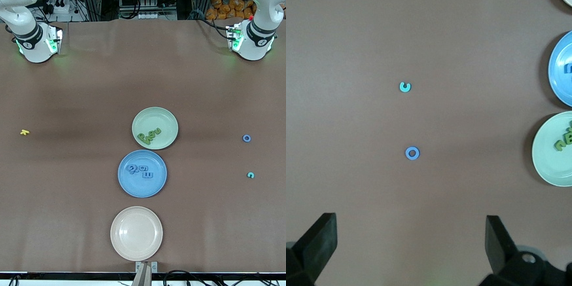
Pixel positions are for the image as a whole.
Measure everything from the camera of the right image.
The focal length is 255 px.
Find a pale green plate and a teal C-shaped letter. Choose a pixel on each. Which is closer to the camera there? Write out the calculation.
Pale green plate: pixel (563, 169), depth ≈ 67.4 cm
Teal C-shaped letter: pixel (406, 87), depth ≈ 60.6 cm
Compare the depths: 60.6 < 67.4
Closer: teal C-shaped letter
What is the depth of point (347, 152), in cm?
61.7
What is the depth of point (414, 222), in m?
0.659
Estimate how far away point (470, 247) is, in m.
0.685
